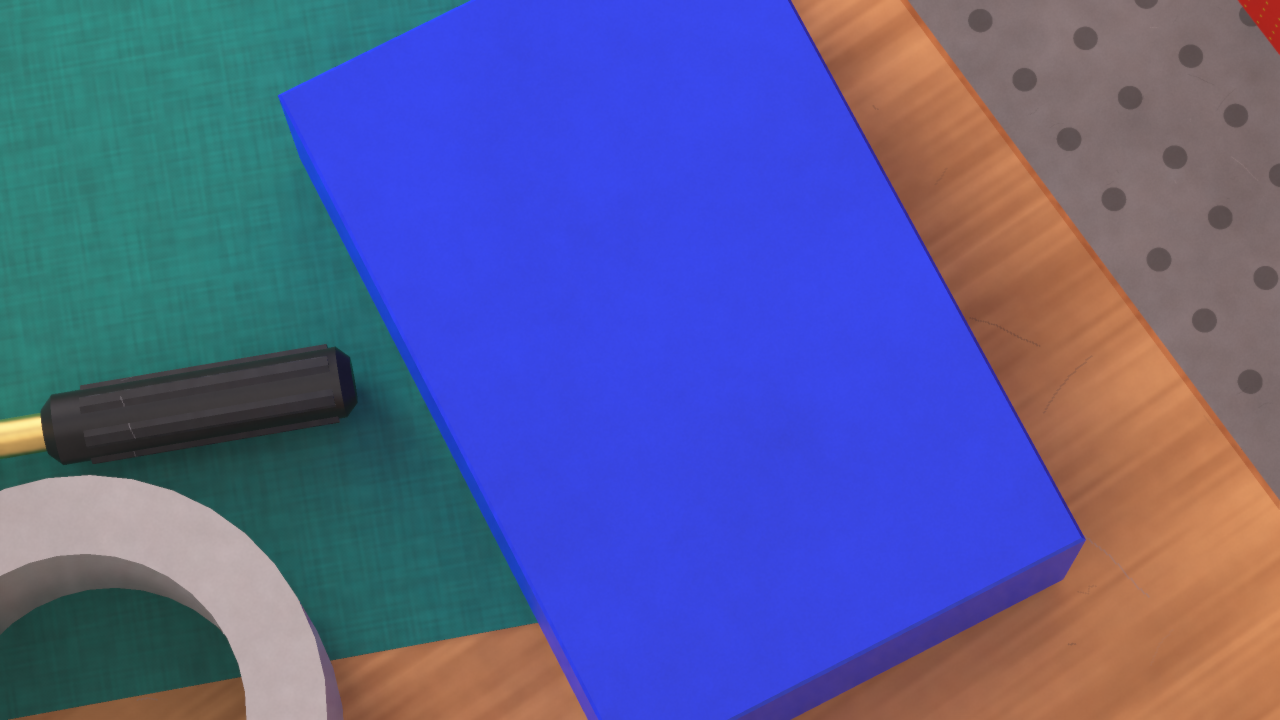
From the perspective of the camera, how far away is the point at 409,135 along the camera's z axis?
914mm

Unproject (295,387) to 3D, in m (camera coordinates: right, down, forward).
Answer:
(-0.082, 0.007, 0.941)

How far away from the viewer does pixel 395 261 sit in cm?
90.8

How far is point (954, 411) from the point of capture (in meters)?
0.899

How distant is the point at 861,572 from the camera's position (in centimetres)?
89.1

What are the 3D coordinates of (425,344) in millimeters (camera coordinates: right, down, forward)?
(-49, -4, 903)

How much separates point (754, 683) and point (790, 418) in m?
0.061

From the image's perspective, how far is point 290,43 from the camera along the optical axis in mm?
978

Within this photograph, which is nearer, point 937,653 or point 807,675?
point 807,675

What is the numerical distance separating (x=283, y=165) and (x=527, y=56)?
0.277 feet

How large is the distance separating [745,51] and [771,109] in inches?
0.60

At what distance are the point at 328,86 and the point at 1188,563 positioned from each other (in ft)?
0.771

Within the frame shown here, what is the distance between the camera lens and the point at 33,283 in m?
0.966

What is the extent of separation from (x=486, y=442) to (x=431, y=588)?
2.50 inches

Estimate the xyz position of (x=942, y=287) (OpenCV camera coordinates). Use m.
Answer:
(0.069, -0.017, 0.905)

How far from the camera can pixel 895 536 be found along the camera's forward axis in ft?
2.929

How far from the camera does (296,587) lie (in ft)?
3.112

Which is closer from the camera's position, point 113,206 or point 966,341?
point 966,341

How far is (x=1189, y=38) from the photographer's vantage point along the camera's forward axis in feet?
5.906

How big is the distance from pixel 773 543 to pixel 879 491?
0.027m
